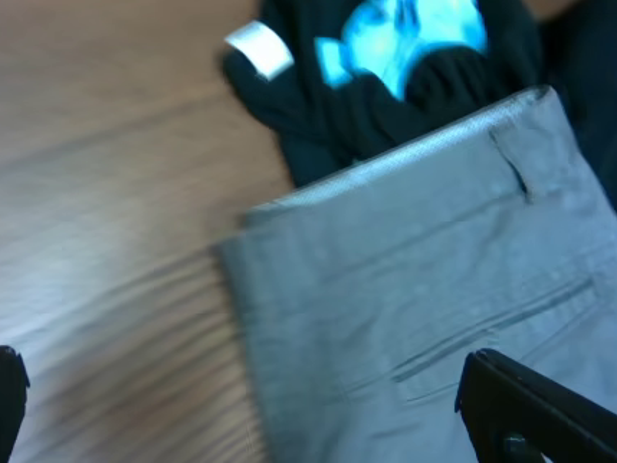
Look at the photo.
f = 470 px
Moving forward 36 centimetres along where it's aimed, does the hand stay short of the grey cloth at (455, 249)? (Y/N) N
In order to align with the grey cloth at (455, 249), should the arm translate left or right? Right
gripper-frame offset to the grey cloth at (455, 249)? Right: 11.4 centimetres, down: 5.7 centimetres and forward: 14.7 centimetres
